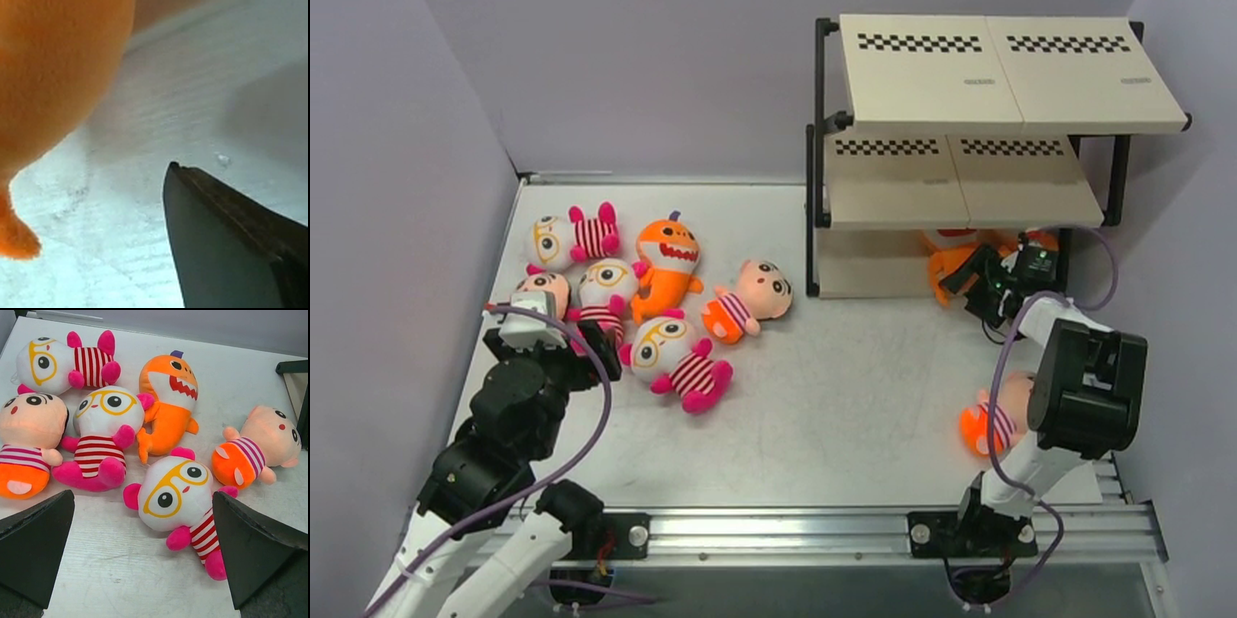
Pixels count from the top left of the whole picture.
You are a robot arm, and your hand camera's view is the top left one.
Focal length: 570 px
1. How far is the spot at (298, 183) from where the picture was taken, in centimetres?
16.8 cm
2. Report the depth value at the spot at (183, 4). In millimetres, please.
141 mm
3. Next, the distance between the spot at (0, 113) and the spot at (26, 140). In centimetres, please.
1.0 cm
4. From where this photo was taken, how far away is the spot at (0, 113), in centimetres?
12.7 cm
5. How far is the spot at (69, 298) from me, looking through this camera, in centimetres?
20.9 cm
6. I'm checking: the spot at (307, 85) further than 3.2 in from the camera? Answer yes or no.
yes
